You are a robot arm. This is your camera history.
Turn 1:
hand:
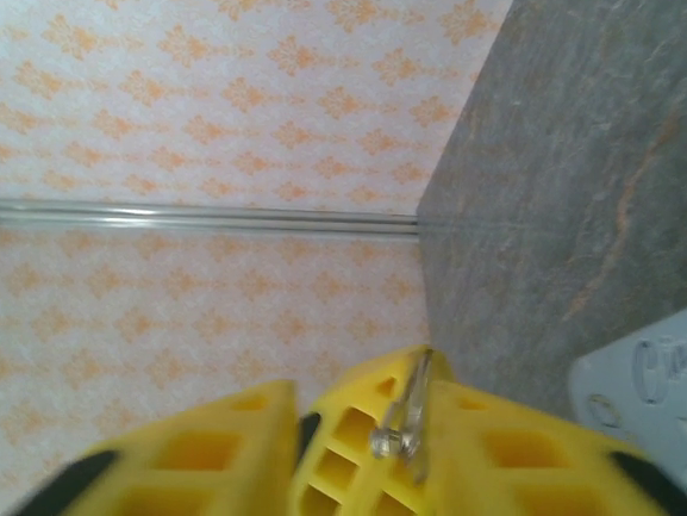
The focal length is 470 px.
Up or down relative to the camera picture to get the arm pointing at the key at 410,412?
Down.

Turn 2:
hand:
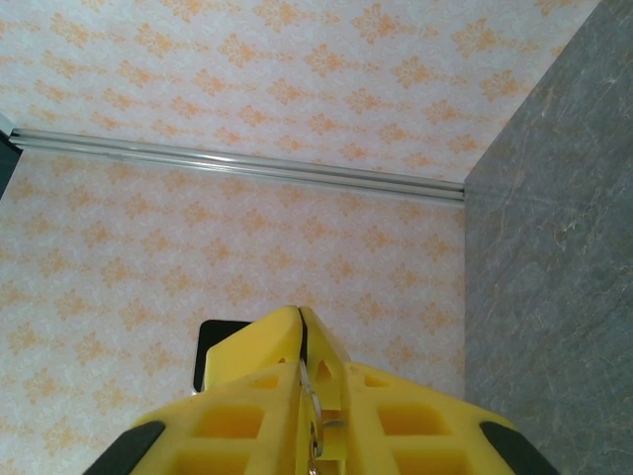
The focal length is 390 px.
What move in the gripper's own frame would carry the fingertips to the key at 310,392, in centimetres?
Left 0.3 cm / down 1.0 cm / forward 0.5 cm.

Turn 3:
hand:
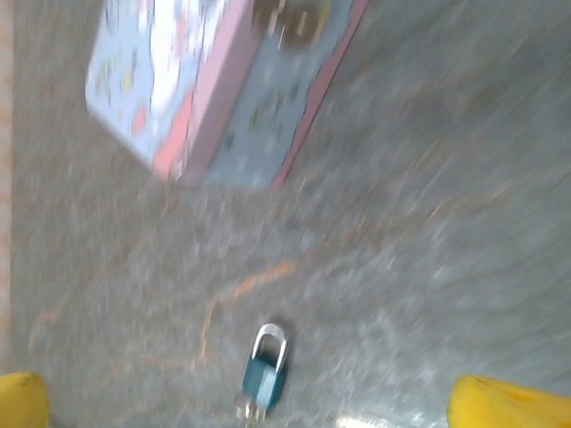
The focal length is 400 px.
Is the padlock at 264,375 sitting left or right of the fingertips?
Right.

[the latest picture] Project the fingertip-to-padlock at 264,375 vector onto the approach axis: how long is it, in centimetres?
About 10.9 cm.

